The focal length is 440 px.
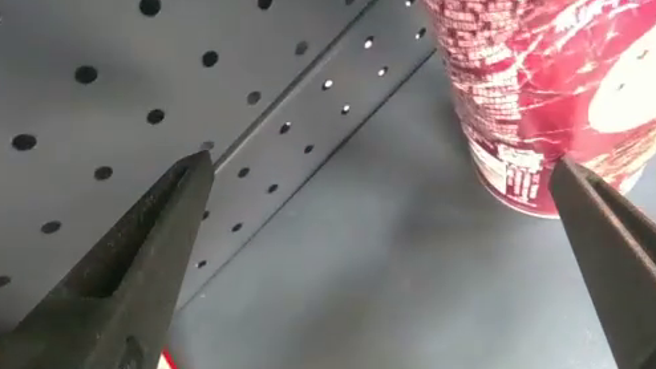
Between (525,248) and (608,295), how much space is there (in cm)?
7.9

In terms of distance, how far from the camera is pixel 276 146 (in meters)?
0.184

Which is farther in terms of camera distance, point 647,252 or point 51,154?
point 51,154

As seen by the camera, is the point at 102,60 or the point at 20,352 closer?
the point at 20,352

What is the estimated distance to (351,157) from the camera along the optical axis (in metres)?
0.212

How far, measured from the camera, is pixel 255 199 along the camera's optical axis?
199 mm

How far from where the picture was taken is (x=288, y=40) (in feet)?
0.497

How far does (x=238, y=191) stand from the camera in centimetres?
18.8

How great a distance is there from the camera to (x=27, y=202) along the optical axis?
5.14 inches

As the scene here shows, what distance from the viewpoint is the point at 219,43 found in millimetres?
136

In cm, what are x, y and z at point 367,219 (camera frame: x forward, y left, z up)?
(20.1, -1.9, -1.6)

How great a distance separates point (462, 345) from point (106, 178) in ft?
0.472

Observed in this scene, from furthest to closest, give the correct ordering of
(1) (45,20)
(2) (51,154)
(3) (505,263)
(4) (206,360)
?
(4) (206,360), (3) (505,263), (2) (51,154), (1) (45,20)

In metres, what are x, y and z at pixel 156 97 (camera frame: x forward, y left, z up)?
(0.134, 0.052, 0.026)

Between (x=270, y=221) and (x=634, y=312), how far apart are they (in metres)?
0.160

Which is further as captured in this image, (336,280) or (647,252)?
(336,280)

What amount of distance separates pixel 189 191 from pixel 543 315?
13.8 cm

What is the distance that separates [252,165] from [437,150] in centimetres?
8.3

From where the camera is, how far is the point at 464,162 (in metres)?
0.192

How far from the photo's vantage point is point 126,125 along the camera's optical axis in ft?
0.441

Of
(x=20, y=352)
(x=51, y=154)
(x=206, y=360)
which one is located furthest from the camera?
(x=206, y=360)

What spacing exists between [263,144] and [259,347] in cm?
9.4

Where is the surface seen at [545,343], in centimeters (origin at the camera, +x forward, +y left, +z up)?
(16.0, -8.3, -6.0)
